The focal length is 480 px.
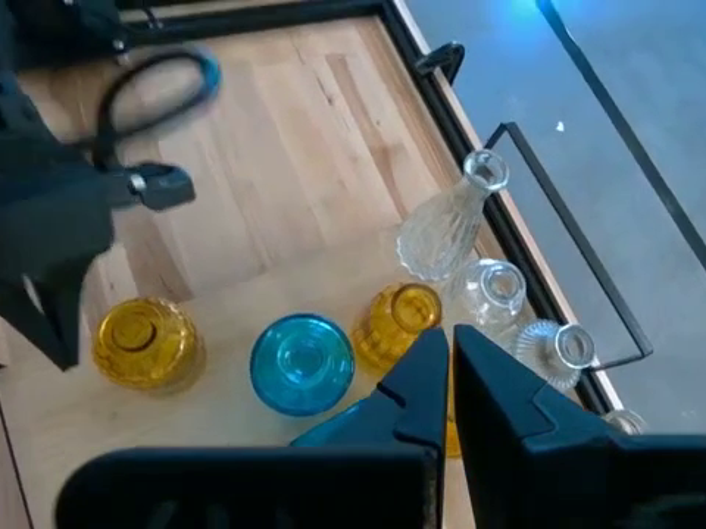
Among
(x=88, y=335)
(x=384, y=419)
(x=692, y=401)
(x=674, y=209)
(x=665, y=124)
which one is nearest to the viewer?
(x=384, y=419)

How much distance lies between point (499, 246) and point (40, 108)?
0.494 meters

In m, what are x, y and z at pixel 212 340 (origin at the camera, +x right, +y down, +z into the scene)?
(-0.113, 0.062, 0.403)

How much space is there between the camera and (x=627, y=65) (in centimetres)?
190.6

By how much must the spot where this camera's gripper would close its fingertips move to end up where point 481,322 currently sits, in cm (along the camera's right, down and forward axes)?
(7.7, 2.6, 25.3)

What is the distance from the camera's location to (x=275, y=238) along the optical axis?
1.611 ft

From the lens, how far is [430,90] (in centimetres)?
57.8

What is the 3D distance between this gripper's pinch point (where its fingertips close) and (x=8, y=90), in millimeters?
234

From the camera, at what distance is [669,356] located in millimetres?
1458

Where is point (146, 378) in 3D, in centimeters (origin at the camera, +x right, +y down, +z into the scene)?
(-12.7, 7.1, 31.1)

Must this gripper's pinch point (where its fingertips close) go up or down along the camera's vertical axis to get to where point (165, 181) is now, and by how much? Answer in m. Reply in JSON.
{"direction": "up", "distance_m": 0.066}

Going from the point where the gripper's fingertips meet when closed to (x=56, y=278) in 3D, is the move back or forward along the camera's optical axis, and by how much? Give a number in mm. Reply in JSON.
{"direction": "forward", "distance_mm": 155}

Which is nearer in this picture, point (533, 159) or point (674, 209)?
point (533, 159)

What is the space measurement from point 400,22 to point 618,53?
1801 mm

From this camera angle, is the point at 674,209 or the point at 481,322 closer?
the point at 481,322

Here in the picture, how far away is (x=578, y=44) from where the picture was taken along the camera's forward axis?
6.244 ft

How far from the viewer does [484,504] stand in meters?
0.074

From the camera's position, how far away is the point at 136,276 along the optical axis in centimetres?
45.7

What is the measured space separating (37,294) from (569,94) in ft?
6.417

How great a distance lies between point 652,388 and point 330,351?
149.1 centimetres

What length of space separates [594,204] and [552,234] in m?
0.233

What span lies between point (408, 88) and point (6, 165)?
1.546 feet

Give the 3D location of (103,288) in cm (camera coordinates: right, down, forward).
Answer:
(-22.1, 2.2, 45.0)

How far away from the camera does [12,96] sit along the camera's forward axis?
0.748ft

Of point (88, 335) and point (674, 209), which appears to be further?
point (674, 209)

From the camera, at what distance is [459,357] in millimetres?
86

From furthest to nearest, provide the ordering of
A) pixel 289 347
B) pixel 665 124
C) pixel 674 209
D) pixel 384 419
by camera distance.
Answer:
pixel 665 124 > pixel 674 209 > pixel 289 347 > pixel 384 419
